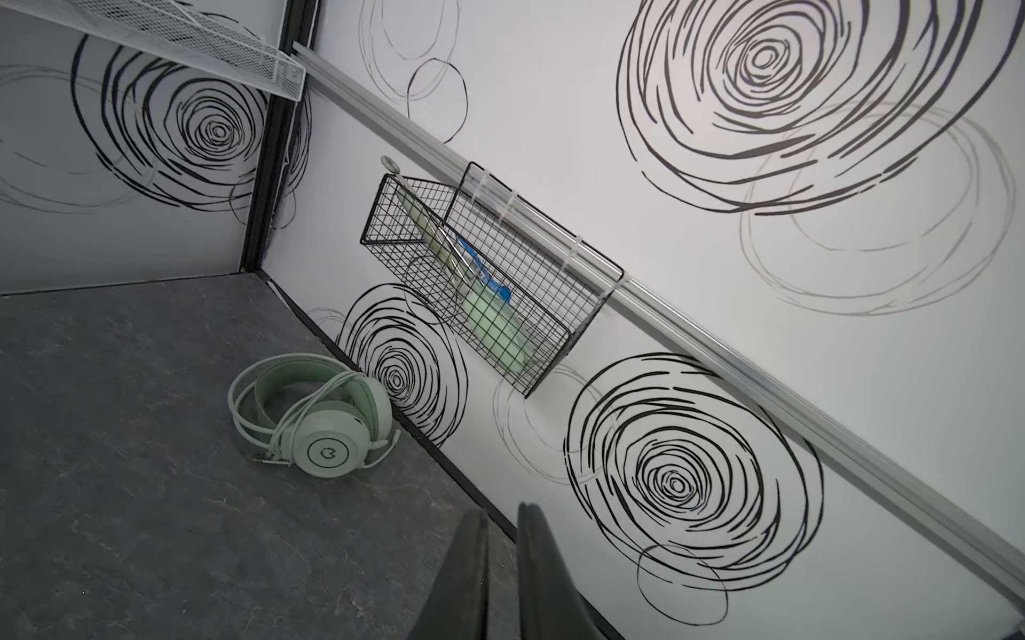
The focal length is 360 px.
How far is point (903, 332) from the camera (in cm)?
36.1
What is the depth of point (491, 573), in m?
0.524
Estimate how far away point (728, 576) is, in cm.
48.6
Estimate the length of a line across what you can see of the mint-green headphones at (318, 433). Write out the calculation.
Real size ≈ 20.6 cm
Endpoints: (294, 353), (332, 477)
Apparent size = √((332 - 294)² + (477 - 353)²) = 130 px
